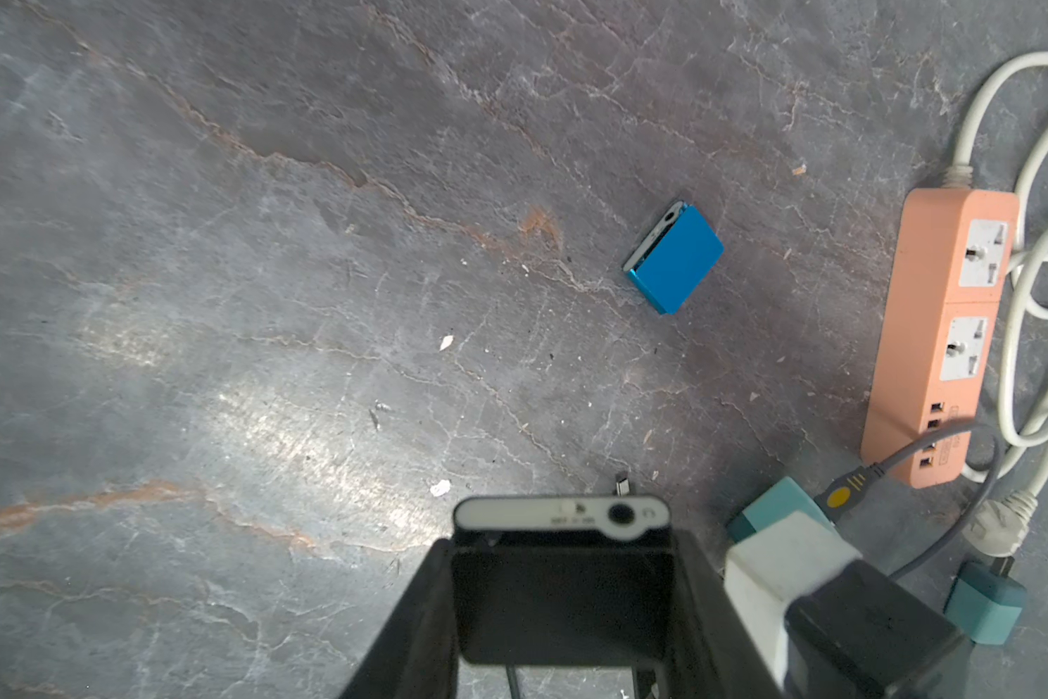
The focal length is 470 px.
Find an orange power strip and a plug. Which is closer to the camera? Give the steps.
Orange power strip: pixel (955, 239), depth ≈ 24.3 cm
Plug: pixel (997, 530), depth ≈ 32.7 cm
Depths: 24.3 < 32.7
Answer: orange power strip
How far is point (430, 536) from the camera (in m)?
0.198
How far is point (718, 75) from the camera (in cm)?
20.8
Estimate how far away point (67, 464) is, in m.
0.149
